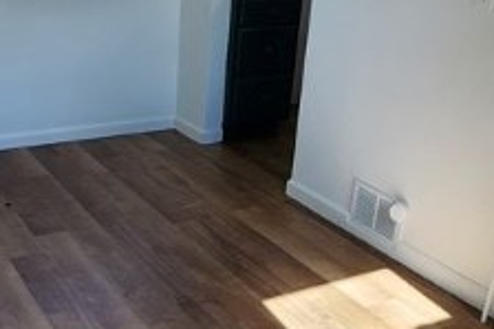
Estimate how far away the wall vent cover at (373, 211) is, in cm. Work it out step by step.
Endpoints: (350, 203), (398, 221)
Actual size ≈ 22.8 cm
Size in the image = √((398 − 350)² + (221 − 203)²) = 51 px
Focal length ≈ 690 px
Distance = focal length × actual size / size in the image = 690 × 22.8 / 51 = 308.5 cm
